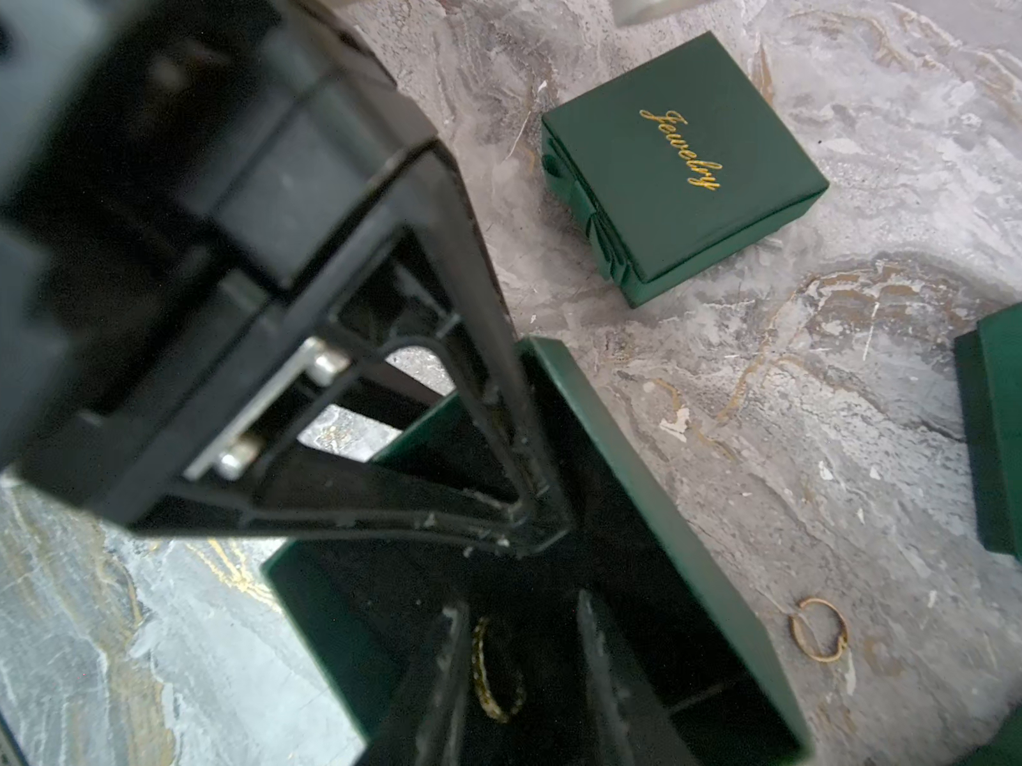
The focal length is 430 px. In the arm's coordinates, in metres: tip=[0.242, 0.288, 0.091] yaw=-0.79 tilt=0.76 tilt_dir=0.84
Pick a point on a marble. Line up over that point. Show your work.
Marble: pixel (976, 118)
Going straight down, the gripper lands at: (540, 575)
Error right in the picture ≈ 0.219 m
Error up in the picture ≈ 0.203 m
Picture right, in the arm's axes = (cos(yaw), sin(yaw)) = (cos(-0.79), sin(-0.79)) = (0.704, -0.710)
Picture up, in the arm's axes = (-sin(yaw), cos(yaw)) = (0.710, 0.704)
Move = error right · picture right + error up · picture up = 0.219 · (0.704, -0.710) + 0.203 · (0.710, 0.704) = (0.298, -0.013) m
Goal = tip + move = (0.242, 0.288) + (0.298, -0.013) = (0.540, 0.275) m
Distance to move = √(0.298² + (-0.013)²) = 0.298 m
Lined up before moving (within 0.02 m)? 0.298 ≥ 0.02, so no
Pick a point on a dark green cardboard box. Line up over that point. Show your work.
Dark green cardboard box: pixel (678, 168)
Going straight down, the gripper lands at: (540, 575)
Error right in the picture ≈ 0.057 m
Error up in the picture ≈ 0.148 m
Picture right, in the arm's axes = (cos(yaw), sin(yaw)) = (cos(-0.79), sin(-0.79)) = (0.704, -0.710)
Picture up, in the arm's axes = (-sin(yaw), cos(yaw)) = (0.710, 0.704)
Move = error right · picture right + error up · picture up = 0.057 · (0.704, -0.710) + 0.148 · (0.710, 0.704) = (0.145, 0.064) m
Goal = tip + move = (0.242, 0.288) + (0.145, 0.064) = (0.387, 0.352) m
Distance to move = √(0.145² + 0.064²) = 0.158 m
Lined up before moving (within 0.02 m)? 0.158 ≥ 0.02, so no
